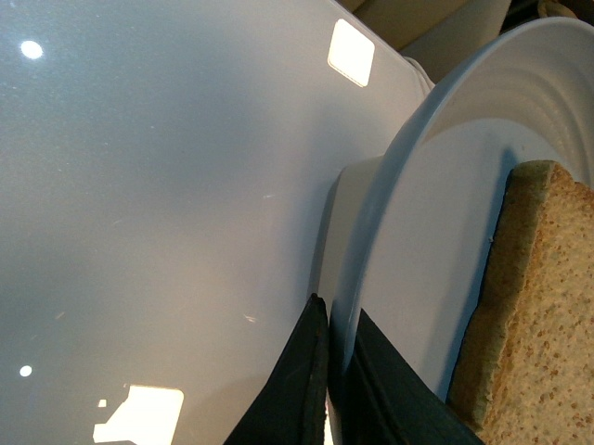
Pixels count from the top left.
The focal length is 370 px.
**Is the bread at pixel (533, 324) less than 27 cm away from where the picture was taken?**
Yes.

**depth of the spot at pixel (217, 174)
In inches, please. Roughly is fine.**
17 in.

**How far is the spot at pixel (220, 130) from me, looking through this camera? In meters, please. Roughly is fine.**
0.43 m.

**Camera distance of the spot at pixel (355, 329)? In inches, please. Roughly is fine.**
3 in.

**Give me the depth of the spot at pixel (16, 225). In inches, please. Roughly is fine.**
12 in.

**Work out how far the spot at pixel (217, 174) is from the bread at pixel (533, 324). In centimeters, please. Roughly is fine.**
35 cm.

